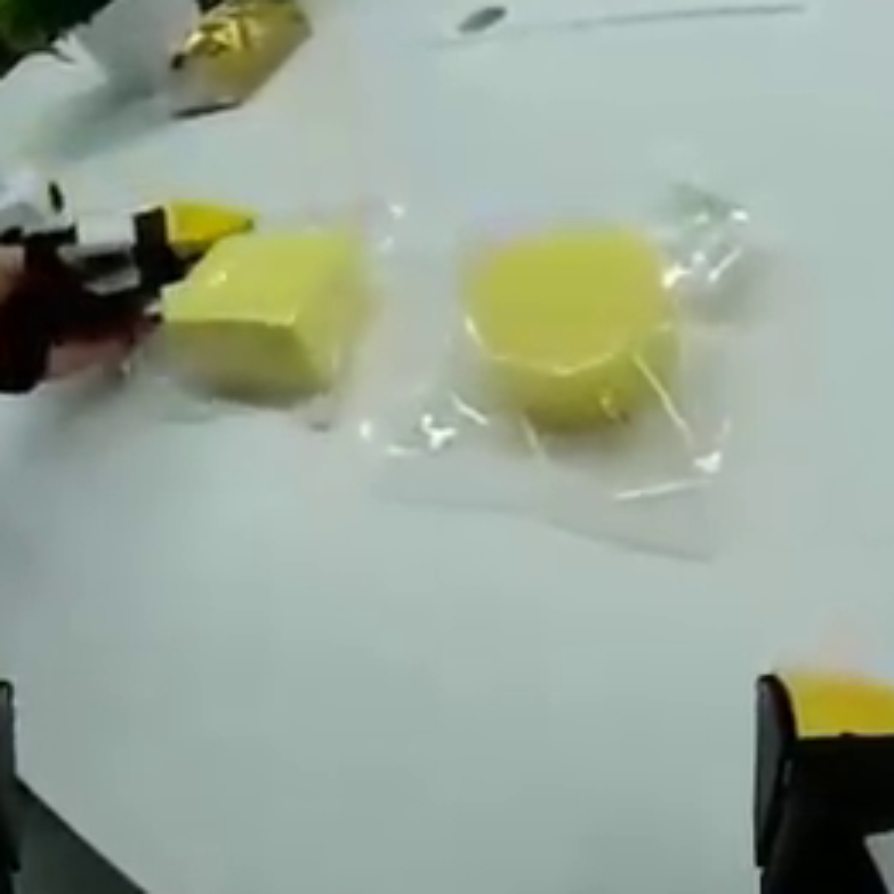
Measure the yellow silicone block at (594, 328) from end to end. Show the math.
Physical size ≈ 7.8 cm
Endpoints: (470, 328), (676, 328)
Apparent size = 676 - 470 = 206 px
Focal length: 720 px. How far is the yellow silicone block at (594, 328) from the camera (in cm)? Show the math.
Depth = focal length × physical size / apparent size = 720 × 7.8 / 206 = 27.3 cm
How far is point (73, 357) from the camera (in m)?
0.399
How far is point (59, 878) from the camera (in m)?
0.233
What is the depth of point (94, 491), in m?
0.377
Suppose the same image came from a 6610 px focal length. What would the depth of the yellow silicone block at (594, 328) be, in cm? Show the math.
Depth = focal length × physical size / apparent size = 6610 × 7.8 / 206 = 250.3 cm
